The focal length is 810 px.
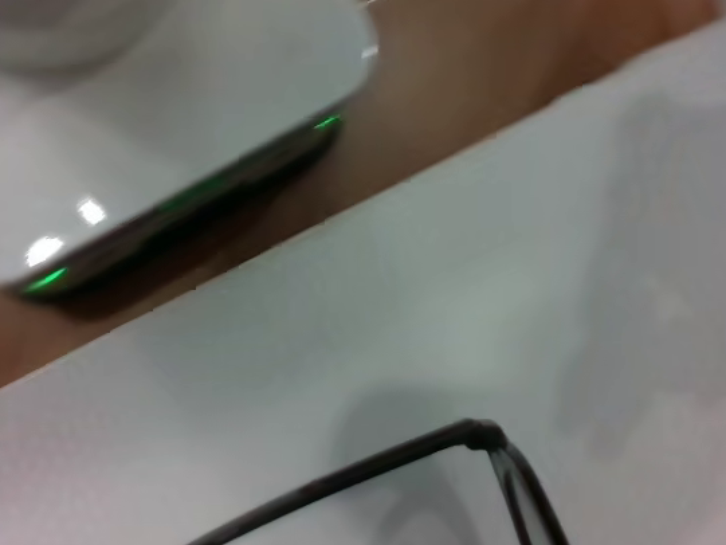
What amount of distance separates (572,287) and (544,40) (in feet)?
2.290

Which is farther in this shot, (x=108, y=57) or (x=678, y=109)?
(x=108, y=57)

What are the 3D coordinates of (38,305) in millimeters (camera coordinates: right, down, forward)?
(-277, 28, 702)

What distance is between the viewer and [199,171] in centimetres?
59.6

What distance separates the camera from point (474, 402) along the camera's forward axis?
0.671 feet

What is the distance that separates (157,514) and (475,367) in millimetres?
84

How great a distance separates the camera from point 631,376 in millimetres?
213

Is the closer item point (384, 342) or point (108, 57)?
point (384, 342)

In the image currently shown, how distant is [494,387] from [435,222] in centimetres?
4.5

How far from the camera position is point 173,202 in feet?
1.992

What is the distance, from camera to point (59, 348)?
705 millimetres

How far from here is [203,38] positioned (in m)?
0.594

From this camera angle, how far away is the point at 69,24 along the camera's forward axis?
1.755ft

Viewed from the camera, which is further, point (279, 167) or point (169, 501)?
point (279, 167)

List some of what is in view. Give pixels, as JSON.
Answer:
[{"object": "glasses", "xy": [477, 505]}]

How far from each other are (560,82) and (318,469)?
73.2cm

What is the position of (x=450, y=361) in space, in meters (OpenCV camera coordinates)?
(0.022, 0.022, 0.203)

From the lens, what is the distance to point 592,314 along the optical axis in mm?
211
